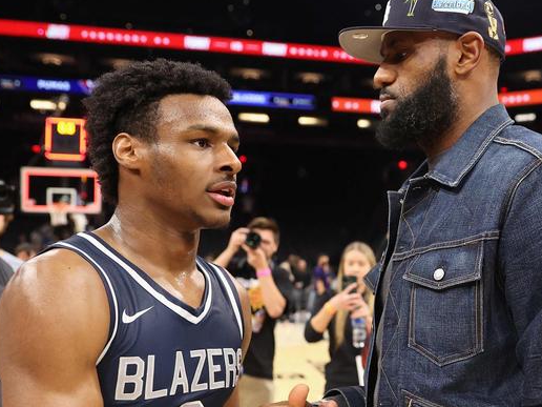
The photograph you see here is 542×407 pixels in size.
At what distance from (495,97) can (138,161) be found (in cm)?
99

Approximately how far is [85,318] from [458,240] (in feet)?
2.89

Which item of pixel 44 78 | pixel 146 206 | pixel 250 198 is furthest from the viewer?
pixel 250 198

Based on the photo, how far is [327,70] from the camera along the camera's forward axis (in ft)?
58.5

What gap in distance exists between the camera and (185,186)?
69.8 inches

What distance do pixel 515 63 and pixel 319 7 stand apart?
6.07m

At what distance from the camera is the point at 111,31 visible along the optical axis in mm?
15156

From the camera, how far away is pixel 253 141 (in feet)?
62.0

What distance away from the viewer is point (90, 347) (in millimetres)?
1496

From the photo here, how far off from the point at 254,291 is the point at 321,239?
52.3 ft

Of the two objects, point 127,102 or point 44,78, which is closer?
point 127,102

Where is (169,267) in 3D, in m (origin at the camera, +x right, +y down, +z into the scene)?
(-0.29, 0.19, 1.84)

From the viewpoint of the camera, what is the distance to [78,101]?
50.8 feet

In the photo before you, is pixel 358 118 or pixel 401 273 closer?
pixel 401 273

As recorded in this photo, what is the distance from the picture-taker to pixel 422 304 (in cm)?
141

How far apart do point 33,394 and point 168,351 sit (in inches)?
13.3

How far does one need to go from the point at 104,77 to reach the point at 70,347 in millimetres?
893

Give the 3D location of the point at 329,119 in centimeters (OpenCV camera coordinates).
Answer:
(161, -232, 1744)

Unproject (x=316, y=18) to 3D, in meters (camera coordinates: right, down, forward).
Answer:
(1.41, -5.68, 19.42)

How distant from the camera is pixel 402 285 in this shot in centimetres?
149

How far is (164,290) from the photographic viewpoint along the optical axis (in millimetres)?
1713

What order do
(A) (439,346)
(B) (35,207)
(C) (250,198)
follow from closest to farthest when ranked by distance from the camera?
(A) (439,346) < (B) (35,207) < (C) (250,198)
